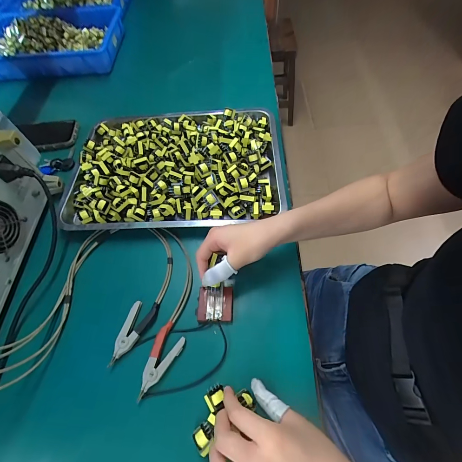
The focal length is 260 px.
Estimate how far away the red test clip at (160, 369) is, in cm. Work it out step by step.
Edges: (181, 336), (138, 401)
Physical size ≈ 10.3 cm
Size in pixels = √((181 - 138)² + (401 - 336)²) = 78 px
Distance = focal length × physical size / size in pixels = 260 × 10.3 / 78 = 34.3 cm
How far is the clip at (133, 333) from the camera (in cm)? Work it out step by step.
Edges: (141, 301), (109, 366)
Physical size ≈ 9.9 cm
Size in pixels = √((141 - 109)² + (366 - 301)²) = 72 px
Distance = focal length × physical size / size in pixels = 260 × 9.9 / 72 = 35.8 cm
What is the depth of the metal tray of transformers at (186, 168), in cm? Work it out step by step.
Edges: (61, 203), (287, 182)
Physical size ≈ 42.5 cm
Size in pixels = √((287 - 61)² + (203 - 182)²) = 227 px
Distance = focal length × physical size / size in pixels = 260 × 42.5 / 227 = 48.7 cm
